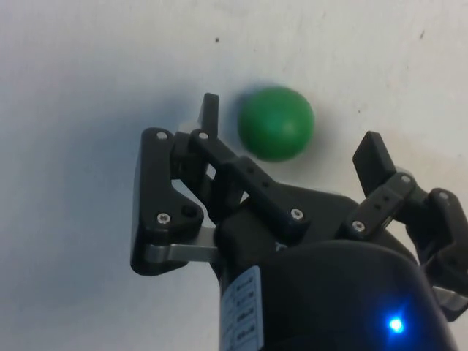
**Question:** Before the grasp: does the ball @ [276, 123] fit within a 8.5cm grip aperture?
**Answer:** Yes.

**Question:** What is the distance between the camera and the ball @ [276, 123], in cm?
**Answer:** It's roughly 23.8cm from the lens.

